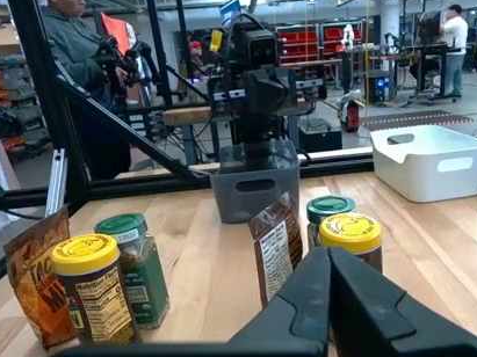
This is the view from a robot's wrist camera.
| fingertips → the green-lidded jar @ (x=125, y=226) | 0.271 m |
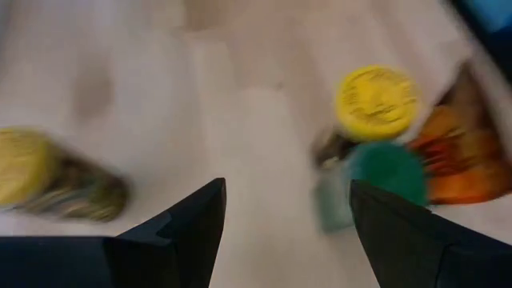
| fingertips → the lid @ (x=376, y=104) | 0.082 m |
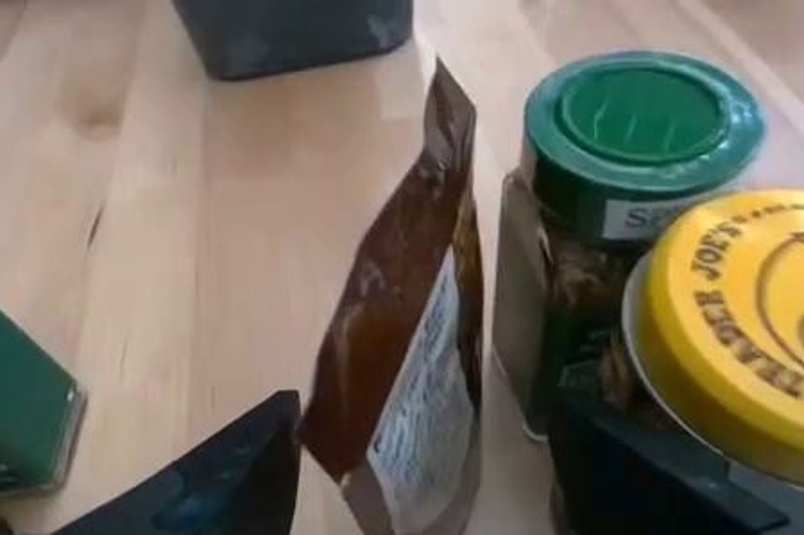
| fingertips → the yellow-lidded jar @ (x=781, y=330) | 0.058 m |
